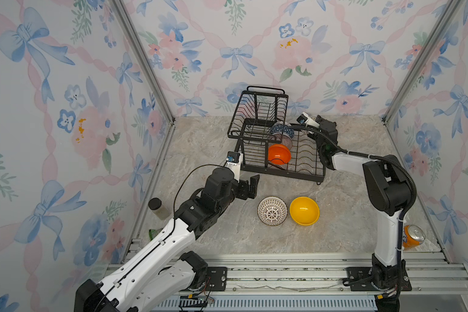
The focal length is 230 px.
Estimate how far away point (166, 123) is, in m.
1.25
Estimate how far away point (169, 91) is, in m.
1.13
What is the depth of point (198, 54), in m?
0.99
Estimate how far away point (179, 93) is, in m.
1.14
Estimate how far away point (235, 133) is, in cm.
83.1
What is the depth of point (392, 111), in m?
1.20
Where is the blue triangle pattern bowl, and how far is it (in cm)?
(283, 127), 111.2 cm
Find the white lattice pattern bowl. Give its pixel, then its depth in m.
(271, 209), 0.897 m
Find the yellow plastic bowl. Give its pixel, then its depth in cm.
(304, 211), 86.9 cm
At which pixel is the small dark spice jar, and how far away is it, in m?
(154, 203), 0.816 m
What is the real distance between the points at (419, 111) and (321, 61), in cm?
50.4
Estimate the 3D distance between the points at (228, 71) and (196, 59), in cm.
15.1
